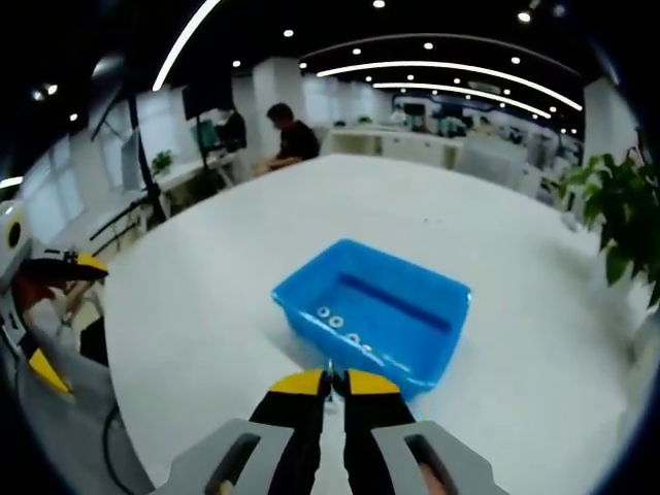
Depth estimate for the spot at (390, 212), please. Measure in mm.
457 millimetres
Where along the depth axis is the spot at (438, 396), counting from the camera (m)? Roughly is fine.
0.16 metres
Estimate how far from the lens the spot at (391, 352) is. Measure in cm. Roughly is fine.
20 centimetres
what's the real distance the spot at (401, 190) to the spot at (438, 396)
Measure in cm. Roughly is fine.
54 centimetres
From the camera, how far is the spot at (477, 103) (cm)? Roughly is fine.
310 centimetres
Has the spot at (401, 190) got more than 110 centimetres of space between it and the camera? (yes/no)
No
